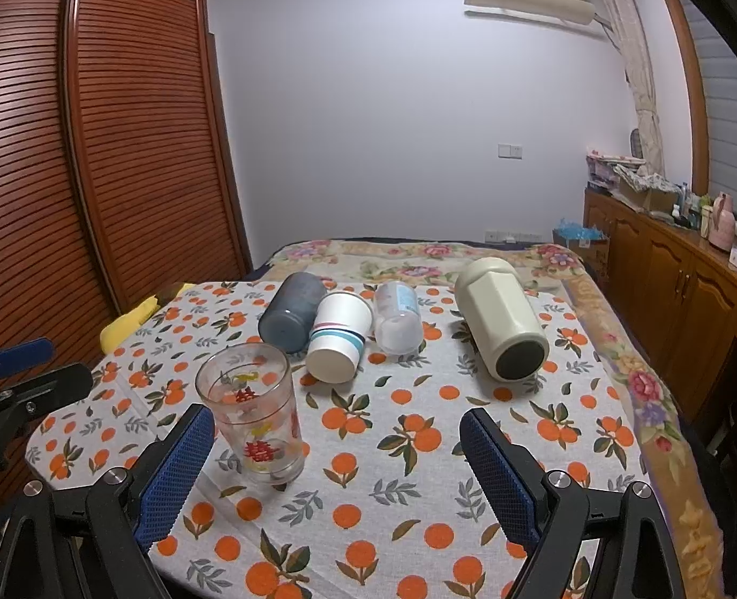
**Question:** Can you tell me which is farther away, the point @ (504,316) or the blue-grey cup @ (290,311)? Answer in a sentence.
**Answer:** I'd go with the blue-grey cup.

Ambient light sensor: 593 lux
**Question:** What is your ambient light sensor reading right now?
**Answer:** My ambient light sensor reads 593 lux.

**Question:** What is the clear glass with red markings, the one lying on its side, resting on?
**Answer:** The clear glass is standing upright rather than lying on its side, and it rests on the patterned cloth.

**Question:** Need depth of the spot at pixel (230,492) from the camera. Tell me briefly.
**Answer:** Roughly 0.218 m.

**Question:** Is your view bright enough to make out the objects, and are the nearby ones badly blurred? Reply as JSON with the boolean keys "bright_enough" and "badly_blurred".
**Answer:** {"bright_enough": true, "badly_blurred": false}

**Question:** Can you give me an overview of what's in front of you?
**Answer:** I'm looking into a bedroom where several cups and bottle-like containers sit on a white cloth with an orange fruit pattern. Behind and beside the cloth is a floral bedspread, with louvred wooden doors on the left and a wooden cabinet covered in small items on the right. My two gripper fingers are visible at the bottom of the view.

